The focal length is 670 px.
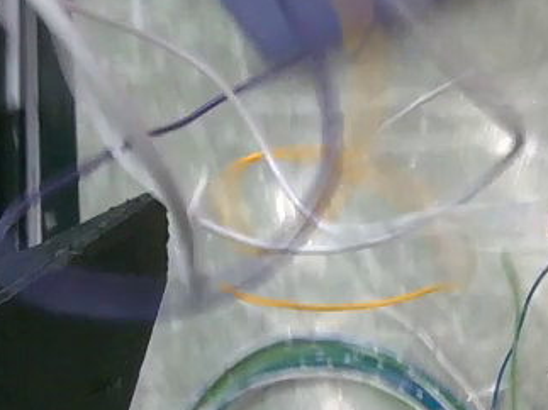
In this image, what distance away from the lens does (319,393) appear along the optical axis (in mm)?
342

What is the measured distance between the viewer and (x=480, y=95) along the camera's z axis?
0.363 meters

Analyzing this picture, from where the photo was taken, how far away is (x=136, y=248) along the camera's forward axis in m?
0.138

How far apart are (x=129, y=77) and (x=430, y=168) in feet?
0.718

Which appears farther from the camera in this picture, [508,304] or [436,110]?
[436,110]

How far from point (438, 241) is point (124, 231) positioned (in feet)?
0.795

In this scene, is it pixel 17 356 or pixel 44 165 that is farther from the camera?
pixel 44 165

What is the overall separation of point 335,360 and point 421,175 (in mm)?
107

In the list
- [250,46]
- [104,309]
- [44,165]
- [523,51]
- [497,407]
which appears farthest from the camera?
[44,165]

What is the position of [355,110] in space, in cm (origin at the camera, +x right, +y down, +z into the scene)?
(4.8, -5.5, 39.0)

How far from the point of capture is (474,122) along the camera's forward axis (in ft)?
1.179

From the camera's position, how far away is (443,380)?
32.2cm

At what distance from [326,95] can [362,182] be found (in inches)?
2.47

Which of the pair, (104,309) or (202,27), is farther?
(202,27)

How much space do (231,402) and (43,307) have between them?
0.264 metres

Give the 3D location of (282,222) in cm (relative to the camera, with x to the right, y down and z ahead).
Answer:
(0.6, 1.0, 38.3)

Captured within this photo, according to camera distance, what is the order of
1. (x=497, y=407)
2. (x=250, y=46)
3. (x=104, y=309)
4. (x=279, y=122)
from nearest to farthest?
(x=104, y=309) → (x=497, y=407) → (x=279, y=122) → (x=250, y=46)

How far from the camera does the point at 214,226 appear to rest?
1.306ft

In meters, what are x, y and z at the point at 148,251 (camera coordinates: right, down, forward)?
(-0.025, 0.009, 0.144)

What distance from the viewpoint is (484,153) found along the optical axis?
35.1cm

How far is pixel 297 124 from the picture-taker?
1.317 ft

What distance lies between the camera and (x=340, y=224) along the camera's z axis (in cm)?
36.9

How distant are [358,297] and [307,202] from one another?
63 millimetres
